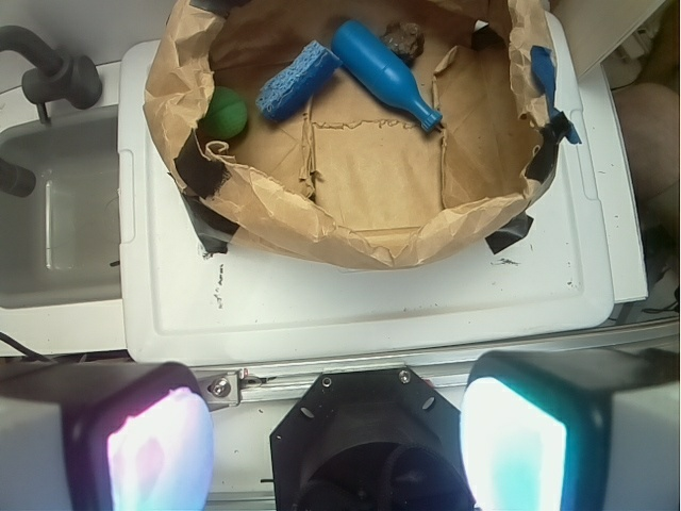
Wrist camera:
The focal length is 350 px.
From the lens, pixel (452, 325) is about 28.0 cm away.
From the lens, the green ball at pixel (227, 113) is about 27.5 cm away.
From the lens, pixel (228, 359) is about 28.5 cm away.
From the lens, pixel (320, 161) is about 29.1 cm away.
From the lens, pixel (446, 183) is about 27.5 cm away.
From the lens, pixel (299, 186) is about 28.1 cm away.
